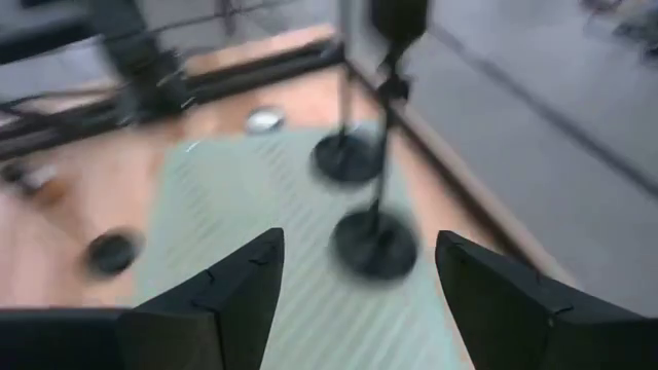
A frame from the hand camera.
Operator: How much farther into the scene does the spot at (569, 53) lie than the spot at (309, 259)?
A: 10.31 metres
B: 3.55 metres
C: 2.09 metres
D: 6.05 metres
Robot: C
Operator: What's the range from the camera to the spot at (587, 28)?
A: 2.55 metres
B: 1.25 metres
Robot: A
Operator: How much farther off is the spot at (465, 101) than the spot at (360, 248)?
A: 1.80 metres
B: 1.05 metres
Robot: A
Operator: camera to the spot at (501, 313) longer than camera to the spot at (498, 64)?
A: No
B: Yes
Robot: A
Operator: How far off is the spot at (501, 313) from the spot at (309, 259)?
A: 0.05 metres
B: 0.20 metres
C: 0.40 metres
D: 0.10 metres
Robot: B
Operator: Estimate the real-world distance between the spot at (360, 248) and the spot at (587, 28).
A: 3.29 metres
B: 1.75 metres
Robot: A
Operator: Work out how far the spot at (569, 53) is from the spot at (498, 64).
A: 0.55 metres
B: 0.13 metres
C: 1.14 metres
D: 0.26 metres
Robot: A
